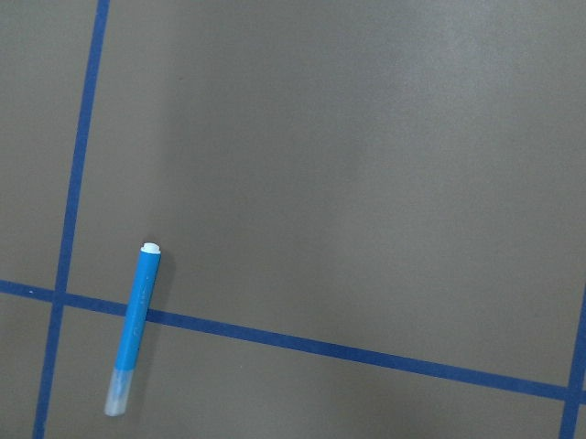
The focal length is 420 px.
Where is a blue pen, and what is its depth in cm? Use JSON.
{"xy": [149, 256], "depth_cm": 31.9}
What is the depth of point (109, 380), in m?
0.334
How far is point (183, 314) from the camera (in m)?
0.329
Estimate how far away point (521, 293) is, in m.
0.303
